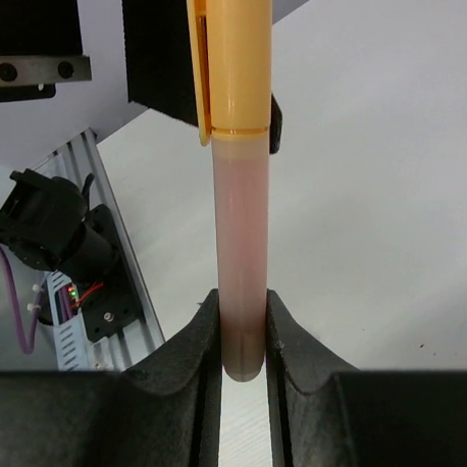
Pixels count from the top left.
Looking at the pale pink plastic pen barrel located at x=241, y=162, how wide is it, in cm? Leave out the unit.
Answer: 1.3
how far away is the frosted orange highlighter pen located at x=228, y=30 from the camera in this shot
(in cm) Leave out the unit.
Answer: 8.1
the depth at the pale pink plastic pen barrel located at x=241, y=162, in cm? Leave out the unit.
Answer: 9.3
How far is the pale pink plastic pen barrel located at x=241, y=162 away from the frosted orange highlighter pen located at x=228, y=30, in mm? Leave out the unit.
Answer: 28
